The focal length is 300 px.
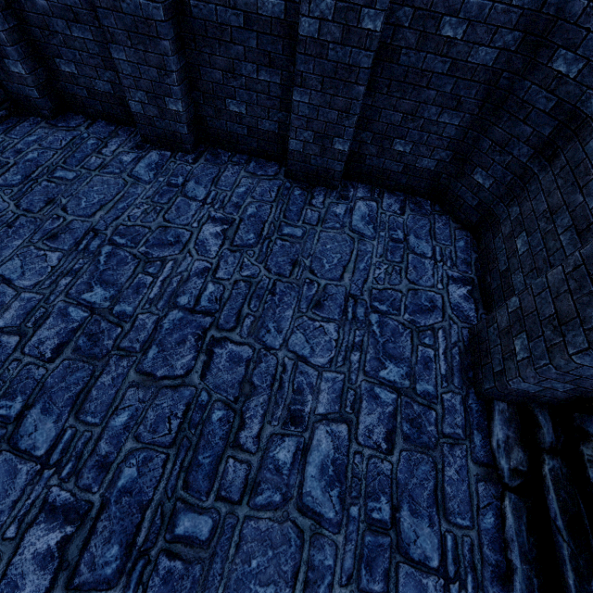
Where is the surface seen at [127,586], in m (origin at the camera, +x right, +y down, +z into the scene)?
(-1.39, 2.38, 2.43)

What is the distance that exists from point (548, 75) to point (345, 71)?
2406 millimetres

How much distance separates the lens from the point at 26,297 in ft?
12.0

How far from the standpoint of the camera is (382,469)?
308 cm

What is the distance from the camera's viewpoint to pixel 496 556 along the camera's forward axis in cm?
280

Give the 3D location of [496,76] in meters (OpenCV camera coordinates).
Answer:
(2.61, -2.88, 3.88)

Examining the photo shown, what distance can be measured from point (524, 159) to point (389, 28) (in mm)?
2490

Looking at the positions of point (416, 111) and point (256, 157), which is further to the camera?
point (256, 157)

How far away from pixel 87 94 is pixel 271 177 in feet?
12.0

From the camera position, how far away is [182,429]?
3080 mm

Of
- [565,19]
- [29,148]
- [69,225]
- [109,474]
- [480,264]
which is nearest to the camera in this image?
[109,474]

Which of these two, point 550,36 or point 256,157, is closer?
point 550,36

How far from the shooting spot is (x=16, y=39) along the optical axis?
184 inches

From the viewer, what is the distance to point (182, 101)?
15.6 feet

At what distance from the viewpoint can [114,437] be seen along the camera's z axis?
2.97 meters

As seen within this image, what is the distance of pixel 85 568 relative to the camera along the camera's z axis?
96.9 inches

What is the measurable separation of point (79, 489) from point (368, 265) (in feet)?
13.9

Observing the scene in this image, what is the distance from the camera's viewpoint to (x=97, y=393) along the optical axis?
3.18 metres

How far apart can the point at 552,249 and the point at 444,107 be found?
251cm

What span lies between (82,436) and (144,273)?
2.02 m

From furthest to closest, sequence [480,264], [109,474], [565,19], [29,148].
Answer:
[29,148], [480,264], [565,19], [109,474]

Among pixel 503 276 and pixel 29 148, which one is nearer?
pixel 503 276

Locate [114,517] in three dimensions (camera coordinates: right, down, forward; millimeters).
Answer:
(-1629, 1977, 2652)
